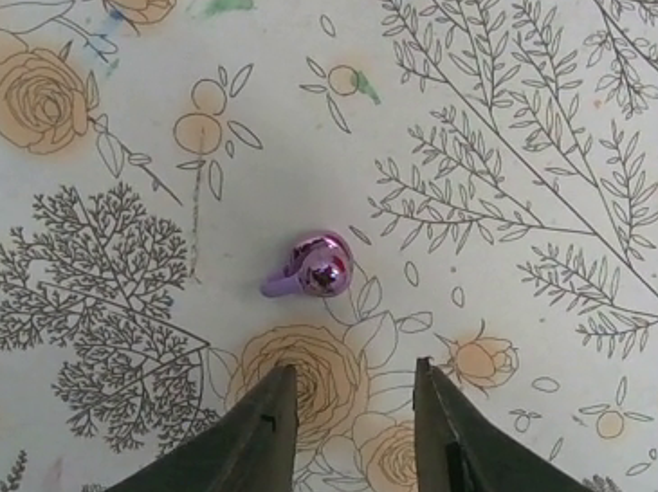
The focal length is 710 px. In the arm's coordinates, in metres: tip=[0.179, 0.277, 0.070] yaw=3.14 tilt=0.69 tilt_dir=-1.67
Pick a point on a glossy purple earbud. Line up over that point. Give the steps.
Glossy purple earbud: pixel (318, 269)
Spot straight below the gripper: (341, 319)
Offset right in the image ≈ -0.007 m
Offset up in the image ≈ 0.019 m
Image right, in the arm's axes = (cos(yaw), sin(yaw)) = (cos(3.14), sin(3.14)) = (-1.000, 0.002)
Image up, in the arm's axes = (-sin(yaw), cos(yaw)) = (-0.002, -1.000)
Move = offset right × image right + offset up × image up = -0.007 × (-1.000, 0.002) + 0.019 × (-0.002, -1.000) = (0.007, -0.019) m
Goal = tip + move = (0.179, 0.277) + (0.007, -0.019) = (0.186, 0.258) m
Length of the move = √(0.007² + (-0.019)²) = 0.02025 m
Lined up before moving (within 0.02 m)? 0.02025 ≥ 0.02, so no
